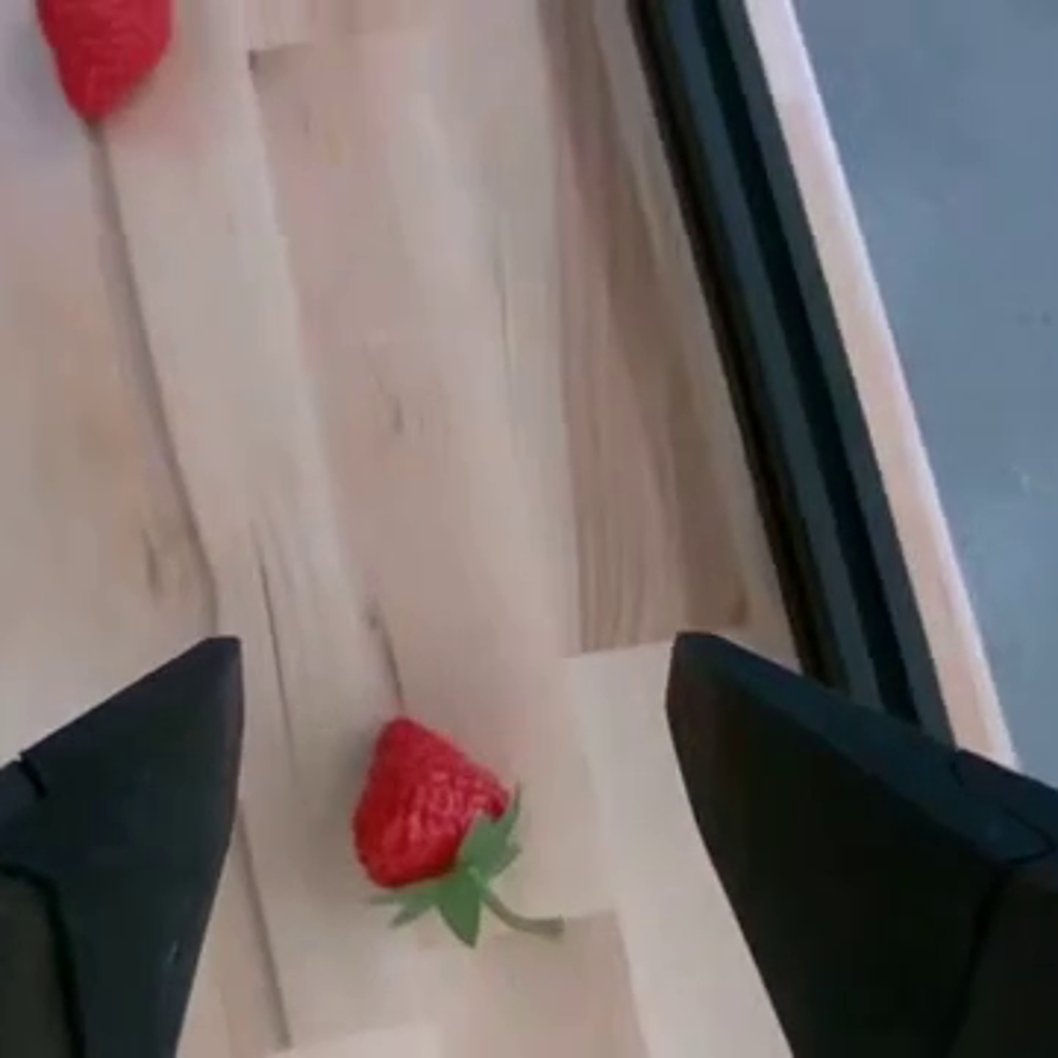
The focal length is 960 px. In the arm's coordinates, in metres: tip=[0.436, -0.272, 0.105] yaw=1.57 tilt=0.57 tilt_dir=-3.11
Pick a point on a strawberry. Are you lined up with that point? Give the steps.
Strawberry: pixel (436, 809)
Spot straight below the gripper: (448, 710)
Gap right in the image ~ -0.003 m
Gap up in the image ~ -0.019 m
Image right, in the arm's axes = (cos(yaw), sin(yaw)) = (cos(1.57), sin(1.57)) = (0.001, 1.000)
Image up, in the arm's axes = (-sin(yaw), cos(yaw)) = (-1.000, 0.001)
Move = gap right * image right + gap up * image up = -0.003 * (0.001, 1.000) + (-0.019) * (-1.000, 0.001) = (0.019, -0.003) m
Goal = tip + move = (0.436, -0.272) + (0.019, -0.003) = (0.455, -0.275) m
Distance to move = sqrt(0.019**2 + (-0.003)**2) = 0.019 m
Lined up (within 0.02 m)? 0.019 < 0.02, so yes
